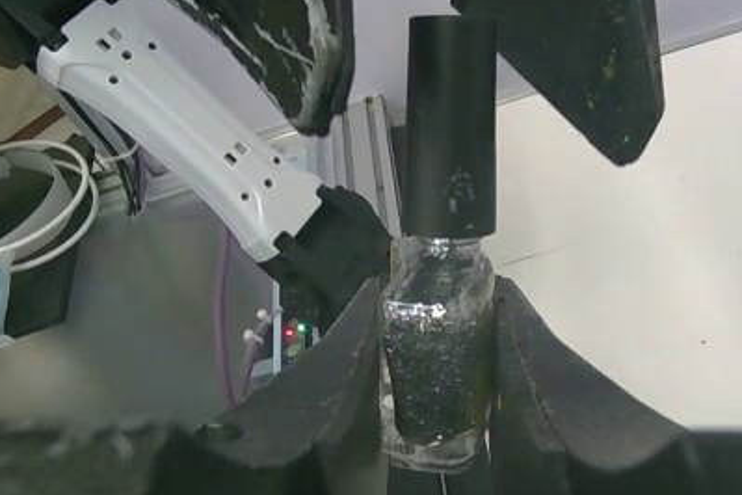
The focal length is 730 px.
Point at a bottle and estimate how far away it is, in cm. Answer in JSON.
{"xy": [436, 302], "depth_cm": 11.0}
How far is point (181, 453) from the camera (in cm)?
4.1
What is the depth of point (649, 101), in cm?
13.2
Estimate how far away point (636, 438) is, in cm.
7.2
